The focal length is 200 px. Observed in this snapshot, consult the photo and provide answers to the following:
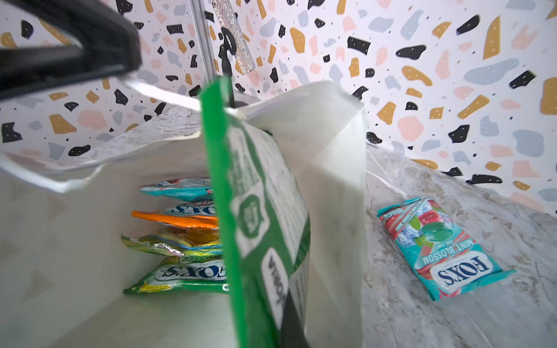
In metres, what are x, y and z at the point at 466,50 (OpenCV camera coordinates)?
(0.350, -0.209, 0.354)

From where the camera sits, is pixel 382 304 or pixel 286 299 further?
pixel 382 304

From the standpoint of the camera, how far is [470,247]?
12.20 inches

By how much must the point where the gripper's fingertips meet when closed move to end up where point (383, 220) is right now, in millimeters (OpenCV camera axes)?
(198, 30, 257)

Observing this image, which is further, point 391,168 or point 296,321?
point 391,168

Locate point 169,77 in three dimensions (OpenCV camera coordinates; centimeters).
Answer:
(-35.8, -30.7, 66.6)

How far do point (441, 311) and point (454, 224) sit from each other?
5.26 inches

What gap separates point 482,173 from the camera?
17.27 inches

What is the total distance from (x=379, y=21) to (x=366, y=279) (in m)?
0.47

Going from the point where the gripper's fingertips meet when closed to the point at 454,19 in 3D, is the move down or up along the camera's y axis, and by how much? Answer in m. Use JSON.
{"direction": "up", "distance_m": 0.304}

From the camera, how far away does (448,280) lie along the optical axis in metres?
0.28

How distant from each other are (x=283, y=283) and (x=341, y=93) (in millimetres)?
89

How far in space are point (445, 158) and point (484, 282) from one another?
28.6 cm

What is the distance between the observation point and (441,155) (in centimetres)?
46.8

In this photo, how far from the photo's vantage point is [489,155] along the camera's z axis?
0.41 meters

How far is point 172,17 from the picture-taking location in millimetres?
600

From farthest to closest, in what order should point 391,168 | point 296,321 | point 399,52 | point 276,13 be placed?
point 276,13
point 391,168
point 399,52
point 296,321

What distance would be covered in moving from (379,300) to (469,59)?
16.87 inches

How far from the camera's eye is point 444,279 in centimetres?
28.4

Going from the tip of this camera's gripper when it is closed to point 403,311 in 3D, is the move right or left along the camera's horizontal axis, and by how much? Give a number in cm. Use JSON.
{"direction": "right", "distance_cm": 18.4}

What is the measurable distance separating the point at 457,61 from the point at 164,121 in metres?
0.72

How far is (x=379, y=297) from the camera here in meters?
0.28

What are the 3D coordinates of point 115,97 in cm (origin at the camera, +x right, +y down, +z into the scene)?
(-46.5, -20.8, 57.0)

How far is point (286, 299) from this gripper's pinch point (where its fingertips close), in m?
0.03

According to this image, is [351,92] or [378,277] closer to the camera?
[378,277]

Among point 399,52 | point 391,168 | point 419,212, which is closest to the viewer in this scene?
point 419,212

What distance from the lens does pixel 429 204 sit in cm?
35.5
